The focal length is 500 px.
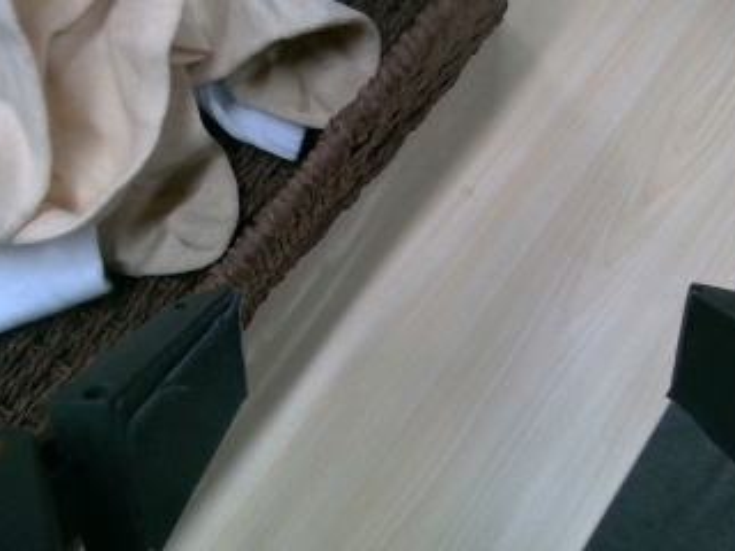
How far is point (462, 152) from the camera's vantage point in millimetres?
251

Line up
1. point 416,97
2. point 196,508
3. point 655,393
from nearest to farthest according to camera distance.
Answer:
point 416,97 → point 196,508 → point 655,393

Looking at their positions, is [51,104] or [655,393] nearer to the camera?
[51,104]

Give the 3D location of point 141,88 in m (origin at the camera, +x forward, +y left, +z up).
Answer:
(0.192, 0.084, 0.070)

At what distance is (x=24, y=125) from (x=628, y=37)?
29.3 cm

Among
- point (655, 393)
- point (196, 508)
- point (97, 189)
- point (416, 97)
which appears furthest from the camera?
point (655, 393)

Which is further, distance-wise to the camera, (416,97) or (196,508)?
(196,508)

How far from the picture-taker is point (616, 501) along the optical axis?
1.074 ft

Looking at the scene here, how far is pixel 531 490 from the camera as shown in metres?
0.235

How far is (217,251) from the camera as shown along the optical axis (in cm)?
21.8

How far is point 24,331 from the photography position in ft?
0.718

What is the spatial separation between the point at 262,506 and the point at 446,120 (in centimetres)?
20.2

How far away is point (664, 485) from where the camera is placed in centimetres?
33.1

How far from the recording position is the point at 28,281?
0.206 m

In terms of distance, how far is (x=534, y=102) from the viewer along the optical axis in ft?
0.845

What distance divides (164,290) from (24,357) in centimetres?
6.1

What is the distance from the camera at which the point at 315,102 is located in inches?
8.71

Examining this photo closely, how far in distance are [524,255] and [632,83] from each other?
0.394ft

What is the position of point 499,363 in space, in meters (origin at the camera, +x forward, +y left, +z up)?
(0.241, -0.065, -0.044)

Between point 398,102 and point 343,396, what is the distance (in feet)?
0.447

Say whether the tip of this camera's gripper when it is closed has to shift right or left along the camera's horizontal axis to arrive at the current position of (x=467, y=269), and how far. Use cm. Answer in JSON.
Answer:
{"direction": "right", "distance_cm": 3.0}

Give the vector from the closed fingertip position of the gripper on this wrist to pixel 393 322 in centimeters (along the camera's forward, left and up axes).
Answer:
(12.6, 0.7, -1.5)

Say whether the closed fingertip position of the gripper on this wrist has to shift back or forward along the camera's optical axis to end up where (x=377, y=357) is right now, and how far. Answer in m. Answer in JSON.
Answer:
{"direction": "forward", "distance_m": 0.124}

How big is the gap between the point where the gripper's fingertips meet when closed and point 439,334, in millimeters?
130

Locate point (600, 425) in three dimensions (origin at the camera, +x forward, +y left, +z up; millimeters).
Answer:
(242, -118, -76)

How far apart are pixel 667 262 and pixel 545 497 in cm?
13.9

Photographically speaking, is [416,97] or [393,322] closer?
[416,97]
